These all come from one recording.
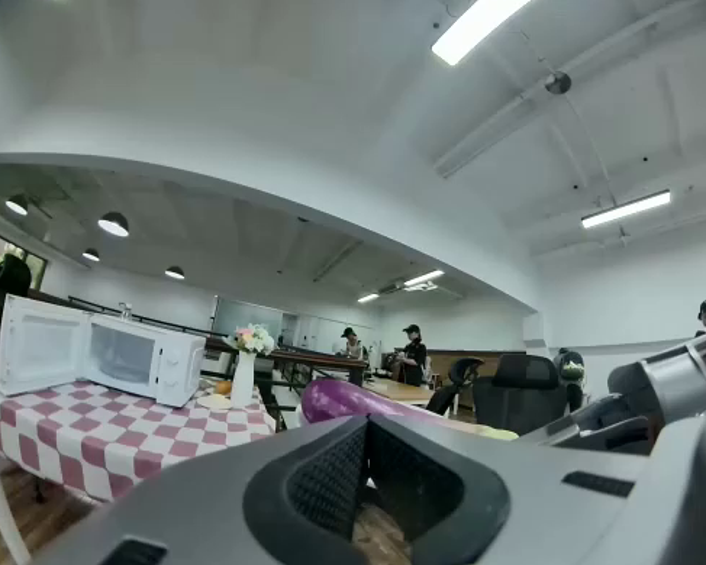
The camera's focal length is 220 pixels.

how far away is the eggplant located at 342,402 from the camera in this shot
about 0.16 m

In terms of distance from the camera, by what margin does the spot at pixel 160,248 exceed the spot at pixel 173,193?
about 1.30 m

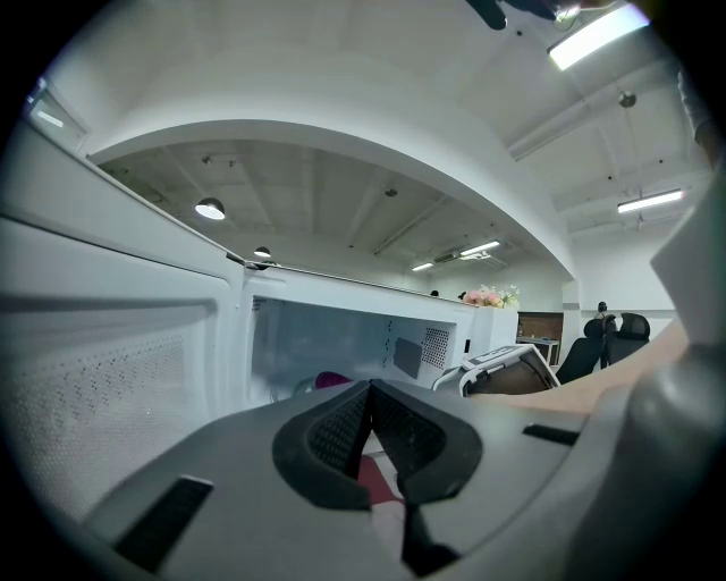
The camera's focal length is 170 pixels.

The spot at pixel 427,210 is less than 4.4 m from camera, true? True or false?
true

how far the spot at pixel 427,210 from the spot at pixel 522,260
about 3.03 m

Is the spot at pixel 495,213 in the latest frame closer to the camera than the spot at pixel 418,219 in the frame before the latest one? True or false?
true

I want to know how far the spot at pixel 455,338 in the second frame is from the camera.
about 0.24 m

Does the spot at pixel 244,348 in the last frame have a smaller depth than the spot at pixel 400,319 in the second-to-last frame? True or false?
true

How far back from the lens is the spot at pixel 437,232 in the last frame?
about 3.79 m

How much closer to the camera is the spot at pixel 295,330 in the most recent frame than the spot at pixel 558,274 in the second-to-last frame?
2.71 m

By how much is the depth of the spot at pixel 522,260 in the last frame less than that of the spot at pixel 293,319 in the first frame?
2.14 m

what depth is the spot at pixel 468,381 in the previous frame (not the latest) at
about 0.99 m

